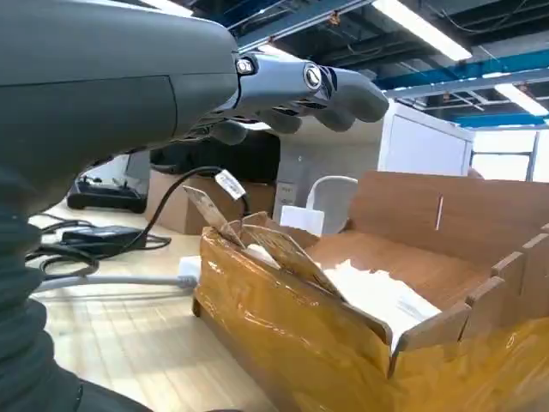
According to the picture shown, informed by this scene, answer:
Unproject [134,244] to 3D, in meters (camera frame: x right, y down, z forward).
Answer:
(-0.183, 0.050, 0.491)

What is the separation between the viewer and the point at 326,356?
0.515ft

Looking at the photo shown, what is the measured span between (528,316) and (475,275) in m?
0.07

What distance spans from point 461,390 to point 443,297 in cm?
8.5

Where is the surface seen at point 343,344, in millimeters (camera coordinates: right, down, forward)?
(28, 56, 148)

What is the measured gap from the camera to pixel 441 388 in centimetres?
13.4

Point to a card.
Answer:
[286,251]

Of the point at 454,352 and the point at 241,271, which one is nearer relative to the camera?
the point at 454,352

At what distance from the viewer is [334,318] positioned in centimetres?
15.3

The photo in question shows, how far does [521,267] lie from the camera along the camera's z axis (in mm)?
159

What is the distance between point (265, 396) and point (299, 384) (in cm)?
4.4

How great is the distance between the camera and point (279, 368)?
18.9 centimetres

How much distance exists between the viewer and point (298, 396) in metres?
0.17

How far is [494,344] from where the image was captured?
0.498ft

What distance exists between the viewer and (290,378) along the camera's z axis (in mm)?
179

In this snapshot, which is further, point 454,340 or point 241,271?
point 241,271

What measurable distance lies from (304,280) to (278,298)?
20mm

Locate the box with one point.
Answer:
(401, 342)
